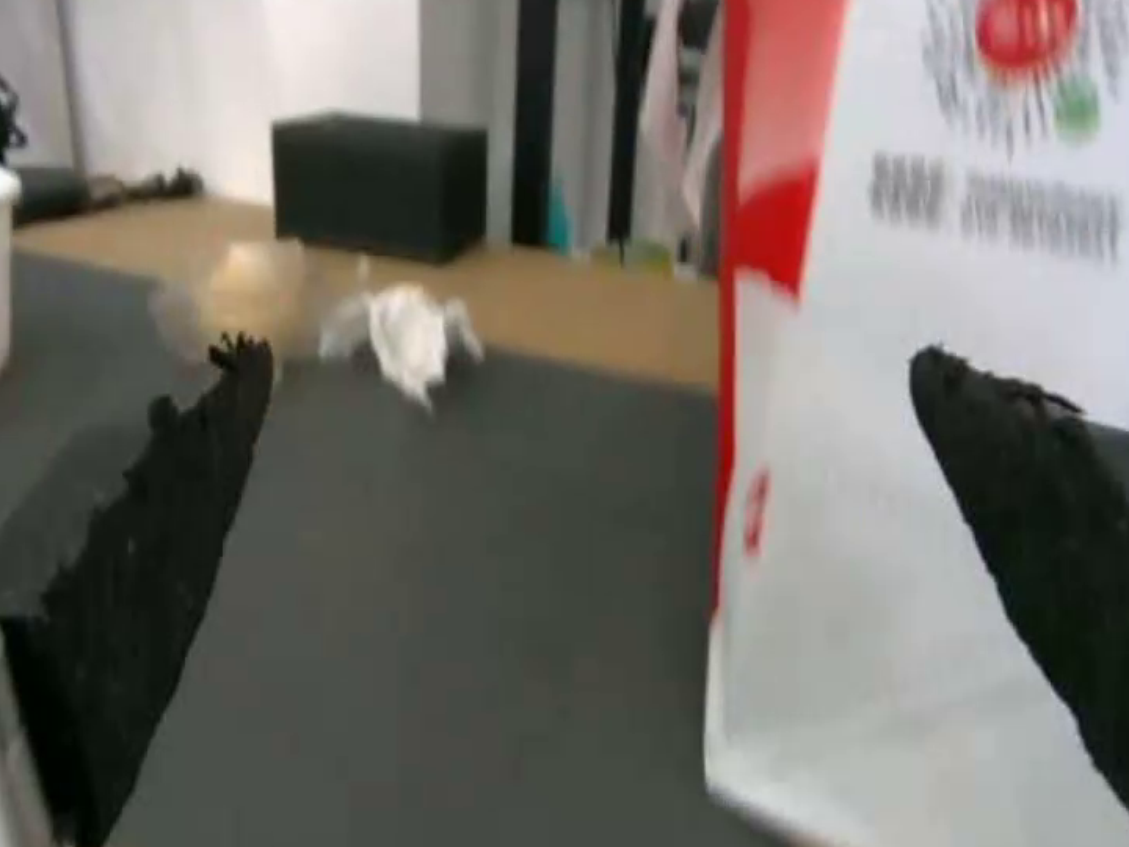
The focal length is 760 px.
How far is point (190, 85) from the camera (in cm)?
98.7
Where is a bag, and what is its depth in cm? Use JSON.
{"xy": [1002, 68], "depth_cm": 19.1}
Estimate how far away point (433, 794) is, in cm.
25.7
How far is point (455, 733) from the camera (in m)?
0.279
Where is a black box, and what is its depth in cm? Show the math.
Location: (380, 185)
Edges: (275, 177), (484, 197)
Size in pixels = √((484 - 275)² + (197 - 177)²) = 210 px
Actual size ≈ 22.2 cm
Distance from the camera = focal length × actual size / size in pixels = 760 × 22.2 / 210 = 80.3 cm
